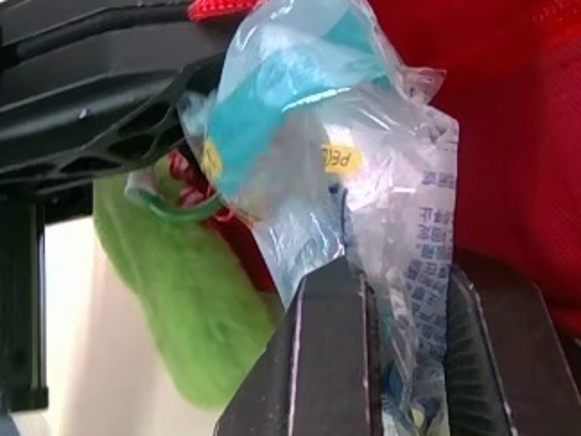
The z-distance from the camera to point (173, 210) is 15.6 cm.
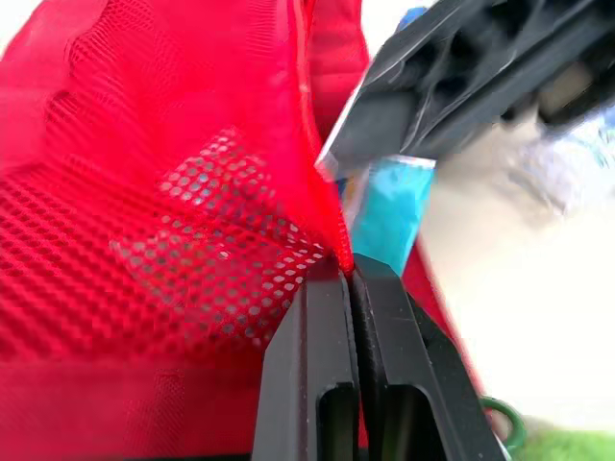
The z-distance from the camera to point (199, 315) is 9.6 cm.
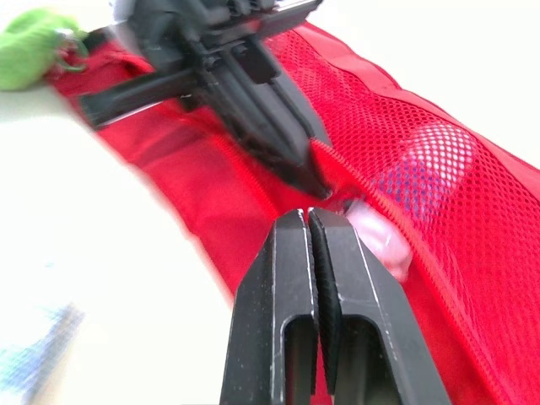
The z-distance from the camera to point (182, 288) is 14.3 cm.
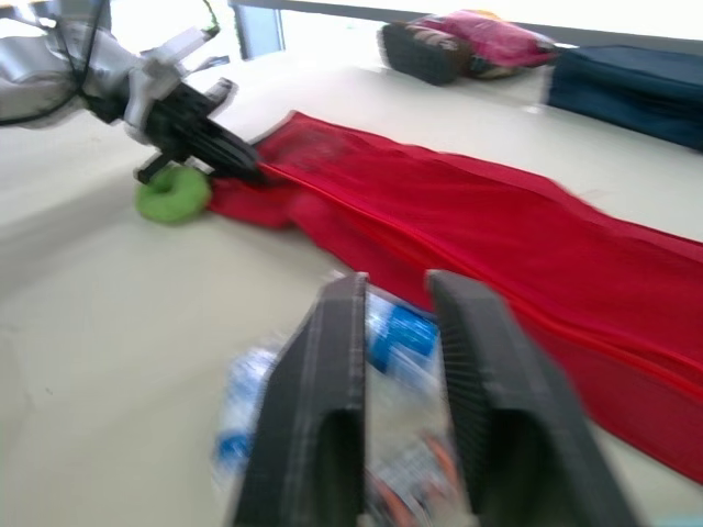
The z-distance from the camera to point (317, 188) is 34.1 cm.
